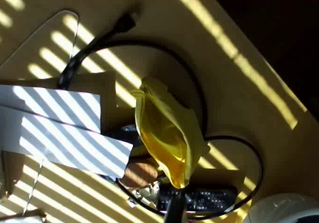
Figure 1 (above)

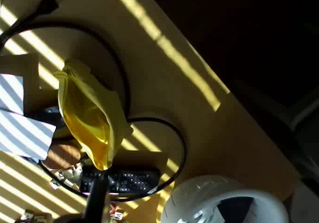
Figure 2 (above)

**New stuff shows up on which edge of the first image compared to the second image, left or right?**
left

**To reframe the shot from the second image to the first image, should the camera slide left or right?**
left

